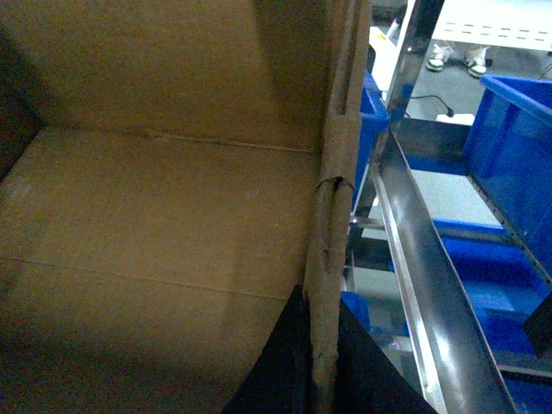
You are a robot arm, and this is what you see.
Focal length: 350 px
Estimate the extra distance from the camera to the spot at pixel [512, 141] compared with the spot at pixel [35, 78]. Round it. Tell me briefly.

My estimate is 28 centimetres.

Estimate the extra distance from the camera to the spot at pixel [413, 300] compared with the spot at pixel [178, 181]. Round it. Tell me briefly.

My estimate is 10 centimetres.

Estimate the extra distance from the camera to the spot at pixel [115, 256] compared with the spot at pixel [145, 367]. Round it. Tell me briefly.

My estimate is 4 centimetres.

